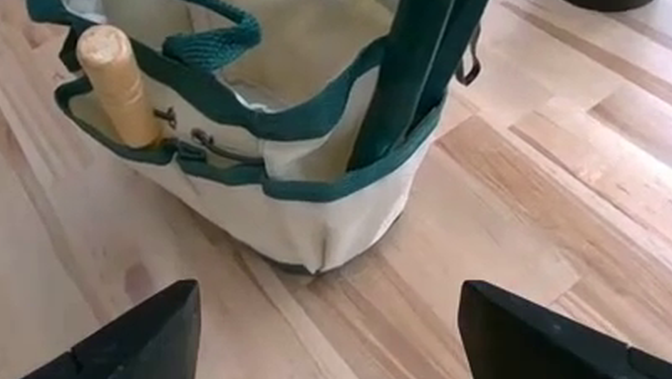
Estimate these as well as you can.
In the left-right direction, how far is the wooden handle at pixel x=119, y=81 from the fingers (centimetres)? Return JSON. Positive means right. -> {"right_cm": -7.0}
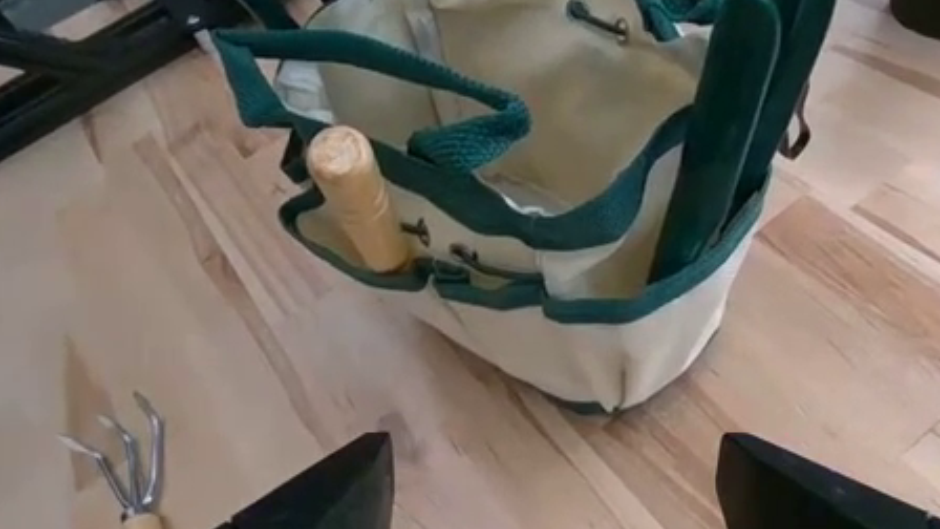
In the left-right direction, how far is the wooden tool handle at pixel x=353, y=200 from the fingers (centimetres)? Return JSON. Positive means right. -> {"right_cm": -5.4}
